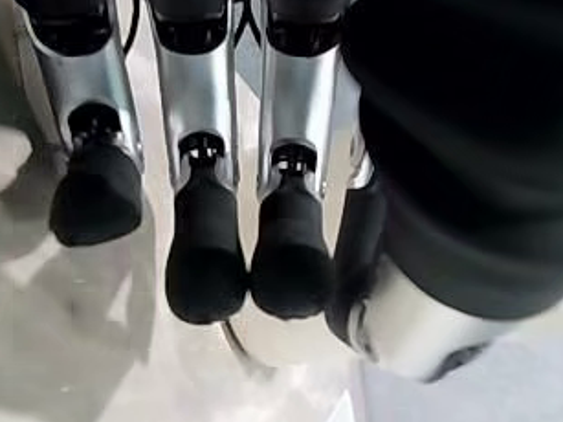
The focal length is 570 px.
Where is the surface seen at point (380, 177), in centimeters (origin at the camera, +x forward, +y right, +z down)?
(8.3, 1.4, -0.5)

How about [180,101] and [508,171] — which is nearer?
[508,171]

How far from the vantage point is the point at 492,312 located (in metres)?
0.087

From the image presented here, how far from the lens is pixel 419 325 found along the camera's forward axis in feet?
0.332

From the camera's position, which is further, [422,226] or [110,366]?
[110,366]

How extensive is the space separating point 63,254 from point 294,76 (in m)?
0.072

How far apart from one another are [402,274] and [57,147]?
0.098 meters

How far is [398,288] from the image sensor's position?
9.7cm

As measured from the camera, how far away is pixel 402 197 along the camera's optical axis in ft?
0.249

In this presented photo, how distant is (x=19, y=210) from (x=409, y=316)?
91 mm

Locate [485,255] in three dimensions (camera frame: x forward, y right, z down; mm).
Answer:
(73, 26, 6)

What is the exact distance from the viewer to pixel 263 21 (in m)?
0.131

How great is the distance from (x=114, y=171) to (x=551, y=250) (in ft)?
0.283

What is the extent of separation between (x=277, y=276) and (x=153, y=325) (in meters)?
0.073

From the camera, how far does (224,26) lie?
12.3 centimetres

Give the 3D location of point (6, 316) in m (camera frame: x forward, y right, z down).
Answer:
(0.122, -0.060, 0.023)

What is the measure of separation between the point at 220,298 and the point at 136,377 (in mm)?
59

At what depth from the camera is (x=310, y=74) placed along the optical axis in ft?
0.410

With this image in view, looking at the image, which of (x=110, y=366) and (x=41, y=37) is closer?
(x=41, y=37)

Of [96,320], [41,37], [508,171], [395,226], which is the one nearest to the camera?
[508,171]

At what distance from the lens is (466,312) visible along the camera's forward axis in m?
0.090

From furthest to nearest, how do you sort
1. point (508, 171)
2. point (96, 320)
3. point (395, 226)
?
point (96, 320), point (395, 226), point (508, 171)

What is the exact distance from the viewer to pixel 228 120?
0.143 metres
